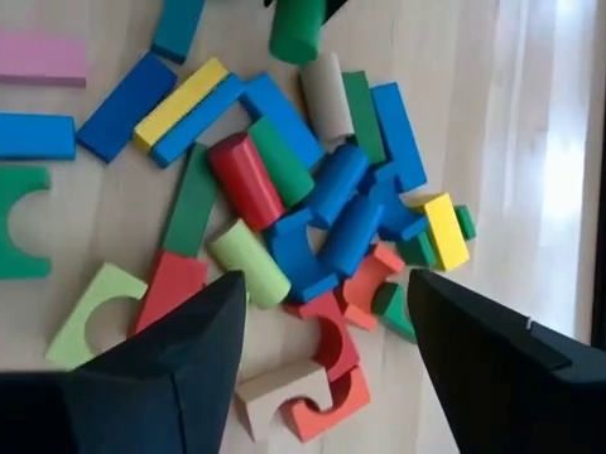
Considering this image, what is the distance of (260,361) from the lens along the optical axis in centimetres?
29.8

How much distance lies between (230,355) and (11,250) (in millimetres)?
187

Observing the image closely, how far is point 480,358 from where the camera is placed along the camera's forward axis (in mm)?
76

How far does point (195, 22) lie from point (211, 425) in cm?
27.1

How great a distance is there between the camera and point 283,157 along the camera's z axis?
0.284m

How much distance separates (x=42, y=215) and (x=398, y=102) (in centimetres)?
27.6

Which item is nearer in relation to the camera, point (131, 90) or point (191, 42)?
point (131, 90)

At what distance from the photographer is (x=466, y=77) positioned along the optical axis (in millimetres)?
404

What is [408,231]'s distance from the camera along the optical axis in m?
0.327

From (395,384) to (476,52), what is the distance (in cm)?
32.7

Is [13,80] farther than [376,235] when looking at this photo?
No

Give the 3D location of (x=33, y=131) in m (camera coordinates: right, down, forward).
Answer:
(-0.154, -0.055, 0.227)

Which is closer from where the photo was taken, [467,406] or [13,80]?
[467,406]

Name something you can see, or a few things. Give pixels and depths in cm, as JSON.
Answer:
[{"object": "red cylinder", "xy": [248, 177], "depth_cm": 26.1}, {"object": "lime arch", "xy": [78, 320], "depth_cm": 22.1}]

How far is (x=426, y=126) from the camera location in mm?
378

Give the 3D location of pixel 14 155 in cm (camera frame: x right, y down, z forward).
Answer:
(-16.3, -4.0, 22.4)

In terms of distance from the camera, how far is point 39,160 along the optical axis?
0.781ft

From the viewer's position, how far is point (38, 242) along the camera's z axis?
238 millimetres
